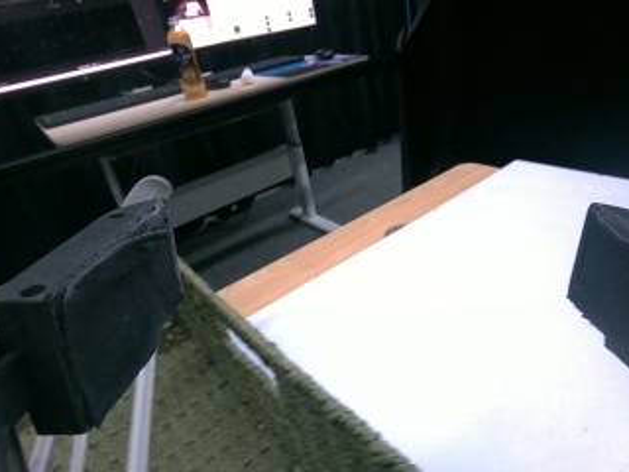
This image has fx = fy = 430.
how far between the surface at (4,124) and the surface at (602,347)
75.7 inches

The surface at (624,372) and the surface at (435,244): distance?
9.2 inches

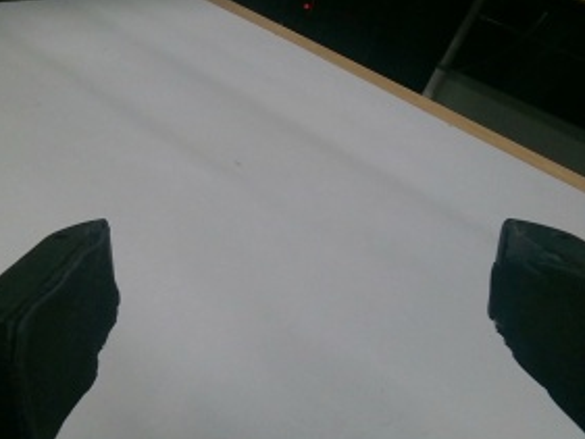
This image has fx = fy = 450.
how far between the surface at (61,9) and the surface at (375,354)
14.4 inches

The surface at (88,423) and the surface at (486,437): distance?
5.9 inches

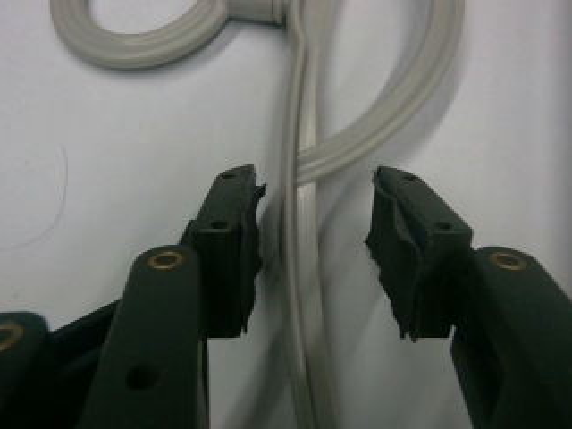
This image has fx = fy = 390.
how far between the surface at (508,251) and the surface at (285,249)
2.1 inches

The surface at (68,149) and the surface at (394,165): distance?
3.9 inches

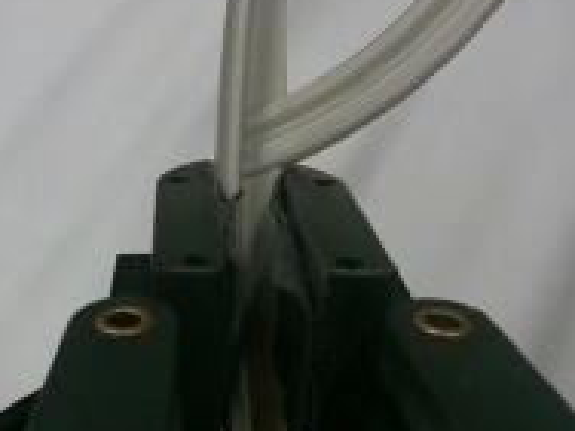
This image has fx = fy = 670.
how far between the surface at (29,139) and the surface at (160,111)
2.3 inches

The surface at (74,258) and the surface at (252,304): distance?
6.1 inches

